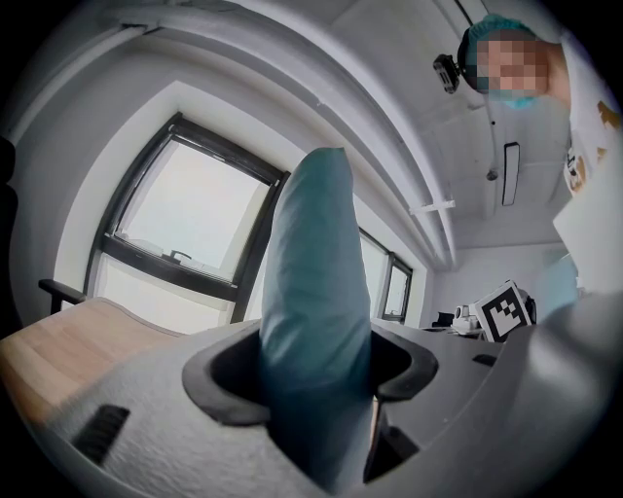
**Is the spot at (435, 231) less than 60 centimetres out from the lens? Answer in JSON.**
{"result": false}

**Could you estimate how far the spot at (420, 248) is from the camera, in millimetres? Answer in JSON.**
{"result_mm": 2015}

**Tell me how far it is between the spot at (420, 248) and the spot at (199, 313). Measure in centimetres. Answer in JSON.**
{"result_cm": 274.4}

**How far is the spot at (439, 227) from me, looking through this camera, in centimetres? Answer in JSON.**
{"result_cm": 162.9}

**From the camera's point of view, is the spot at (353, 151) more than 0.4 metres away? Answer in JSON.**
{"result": true}

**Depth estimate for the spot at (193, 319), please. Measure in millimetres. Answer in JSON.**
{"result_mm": 685}

